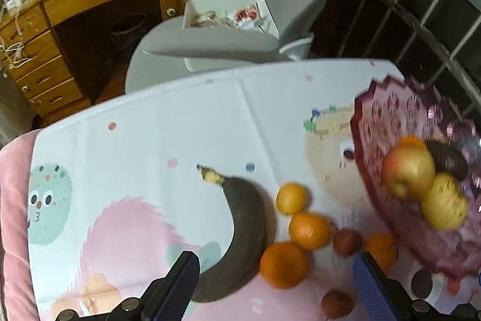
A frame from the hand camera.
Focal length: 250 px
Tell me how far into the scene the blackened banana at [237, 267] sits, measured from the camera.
That's 21.1 cm.
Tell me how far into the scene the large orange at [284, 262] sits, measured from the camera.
That's 20.8 cm.
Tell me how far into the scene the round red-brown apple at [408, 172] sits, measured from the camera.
That's 23.6 cm.
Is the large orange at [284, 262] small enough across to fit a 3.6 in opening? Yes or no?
yes
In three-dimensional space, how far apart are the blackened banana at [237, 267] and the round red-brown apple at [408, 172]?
It's about 20.0 cm.
